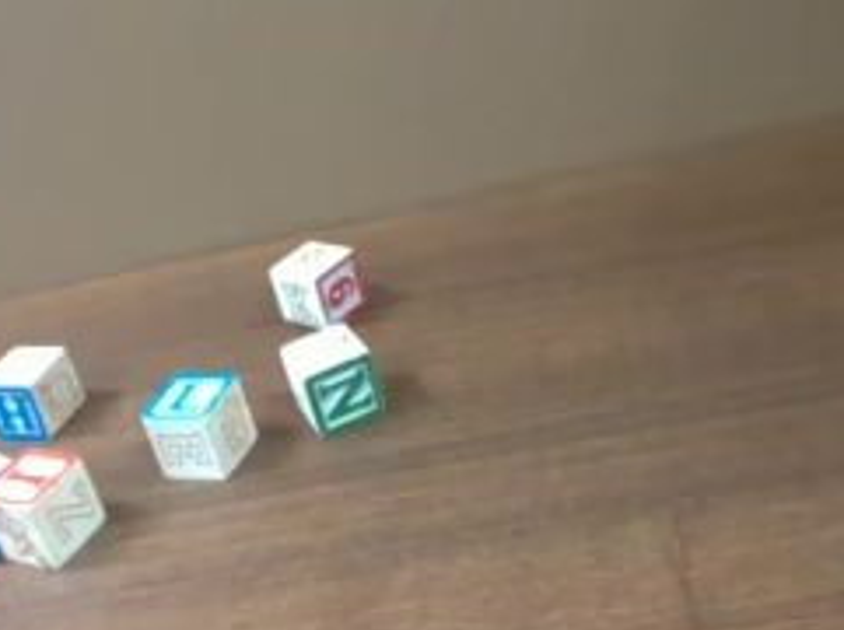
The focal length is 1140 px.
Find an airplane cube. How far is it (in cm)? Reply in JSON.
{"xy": [29, 386], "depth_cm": 48.8}
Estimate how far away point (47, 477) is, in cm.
41.7
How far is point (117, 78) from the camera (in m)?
0.612
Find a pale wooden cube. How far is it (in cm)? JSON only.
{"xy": [40, 498], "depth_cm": 41.0}
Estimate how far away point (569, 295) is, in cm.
51.5
